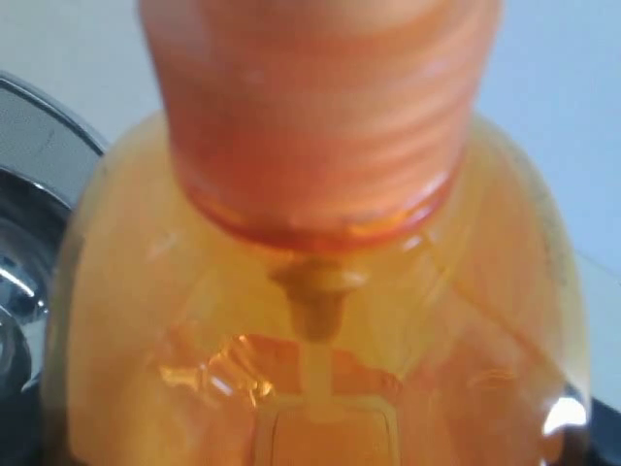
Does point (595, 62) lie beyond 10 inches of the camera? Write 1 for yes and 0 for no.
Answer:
1
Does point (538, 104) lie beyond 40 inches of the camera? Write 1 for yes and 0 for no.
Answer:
0
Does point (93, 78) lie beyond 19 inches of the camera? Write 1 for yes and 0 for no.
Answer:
0
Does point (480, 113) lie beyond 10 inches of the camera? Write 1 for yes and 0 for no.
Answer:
1
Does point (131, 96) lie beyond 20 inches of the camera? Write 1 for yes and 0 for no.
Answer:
0
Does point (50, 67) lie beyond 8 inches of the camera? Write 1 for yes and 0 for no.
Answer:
1
